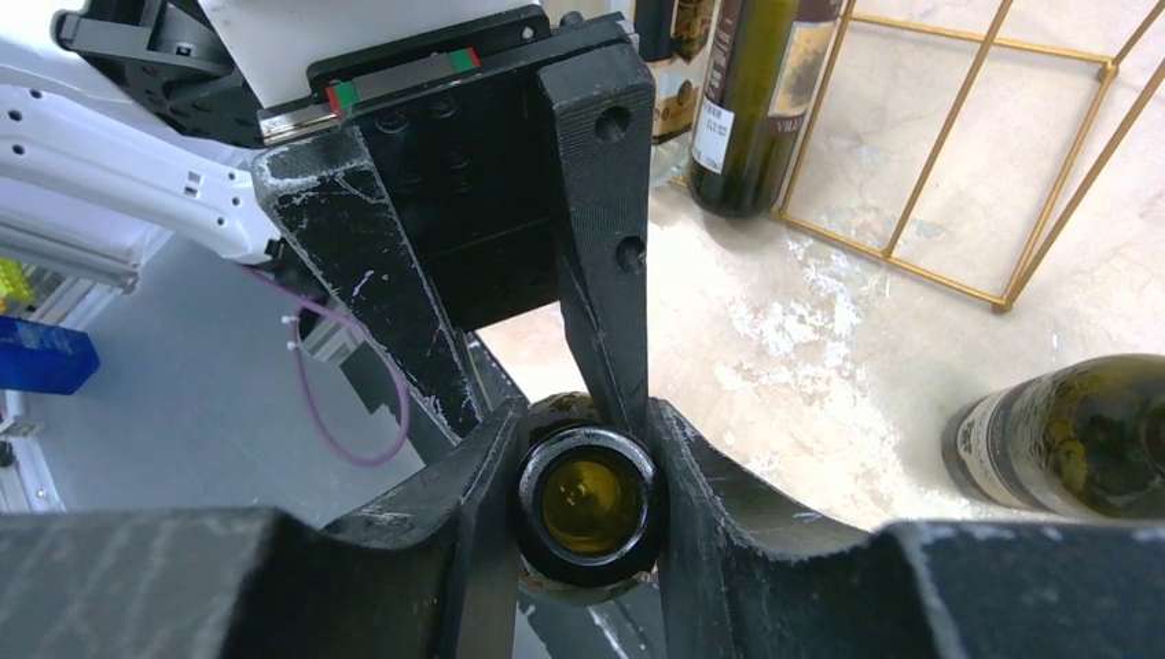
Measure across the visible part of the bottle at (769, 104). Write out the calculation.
True size ≈ 7.2 cm
Edges: (705, 86), (805, 115)
Size in the image = sqrt((805 - 705)^2 + (115 - 86)^2) = 104 px
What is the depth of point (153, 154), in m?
0.384
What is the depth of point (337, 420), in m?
0.583
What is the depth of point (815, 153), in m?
0.495
